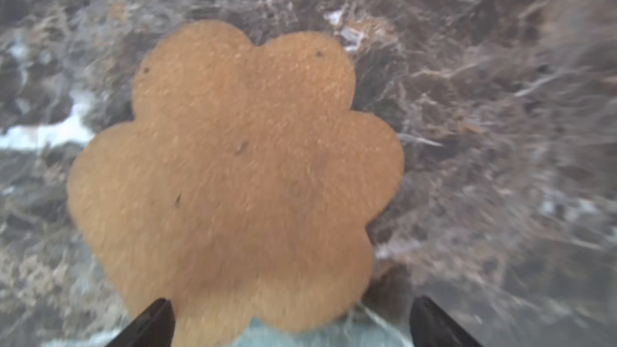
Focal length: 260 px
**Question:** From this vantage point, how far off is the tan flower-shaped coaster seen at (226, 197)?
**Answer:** Somewhere near 10.1 centimeters.

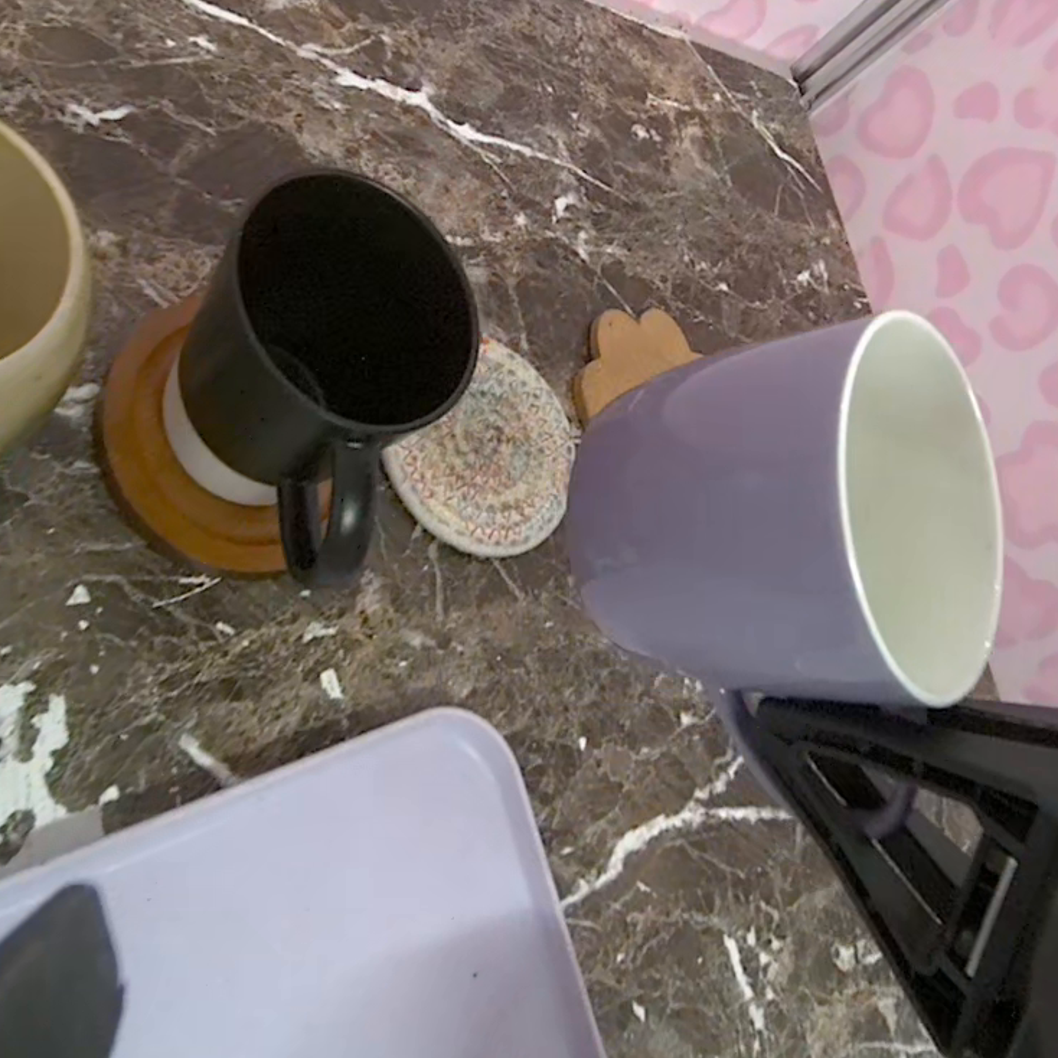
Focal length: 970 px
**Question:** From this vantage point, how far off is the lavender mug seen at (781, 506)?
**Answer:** Somewhere near 21.3 centimeters.

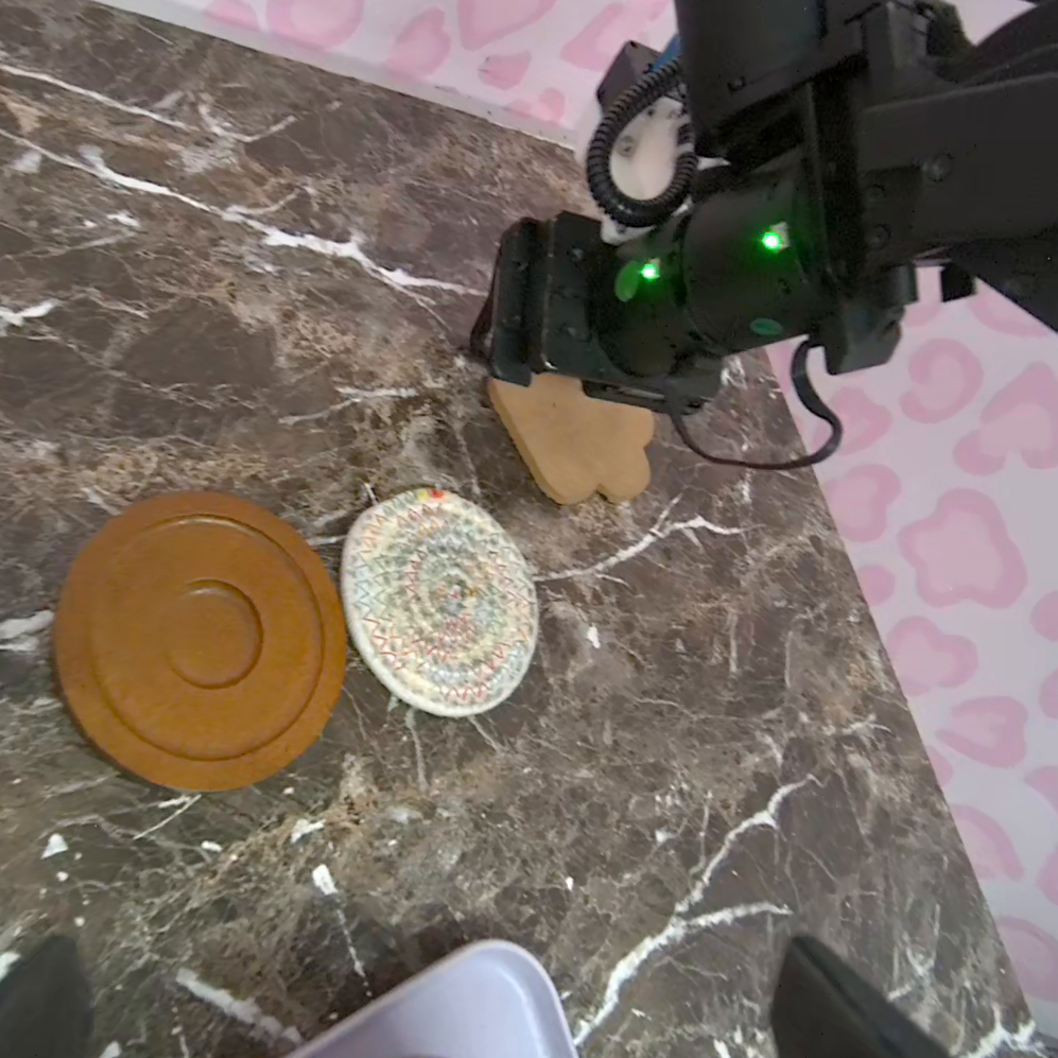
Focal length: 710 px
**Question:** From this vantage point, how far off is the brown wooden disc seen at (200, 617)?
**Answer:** Somewhere near 27.5 centimeters.

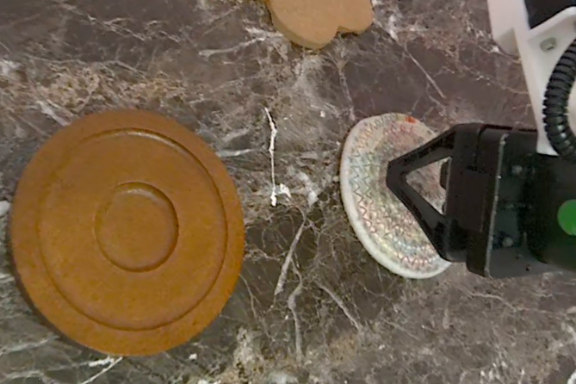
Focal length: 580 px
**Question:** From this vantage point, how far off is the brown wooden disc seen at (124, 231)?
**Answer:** Somewhere near 27.1 centimeters.

